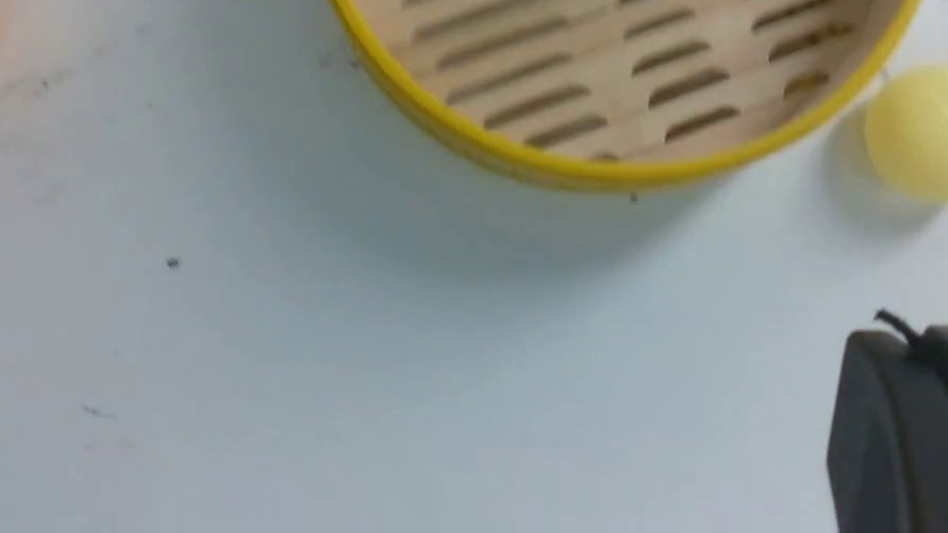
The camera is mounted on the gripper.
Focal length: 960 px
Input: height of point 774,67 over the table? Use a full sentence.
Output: Relative to the table, the height of point 774,67 is 32 millimeters.
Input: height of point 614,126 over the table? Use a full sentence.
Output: Point 614,126 is 31 millimeters above the table.
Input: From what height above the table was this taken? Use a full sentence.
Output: The camera is 383 millimeters above the table.
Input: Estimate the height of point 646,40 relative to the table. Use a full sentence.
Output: Relative to the table, the height of point 646,40 is 30 millimeters.
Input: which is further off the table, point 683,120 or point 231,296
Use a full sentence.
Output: Of point 683,120 and point 231,296, point 683,120 is higher.
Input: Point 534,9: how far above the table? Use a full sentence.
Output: Relative to the table, the height of point 534,9 is 28 millimeters.
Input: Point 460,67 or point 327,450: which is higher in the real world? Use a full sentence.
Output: Of point 460,67 and point 327,450, point 460,67 is higher.
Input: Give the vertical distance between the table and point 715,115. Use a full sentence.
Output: Measured up from the table, point 715,115 is at 30 millimeters.
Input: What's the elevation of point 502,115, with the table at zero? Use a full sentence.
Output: Measured up from the table, point 502,115 is at 26 millimeters.
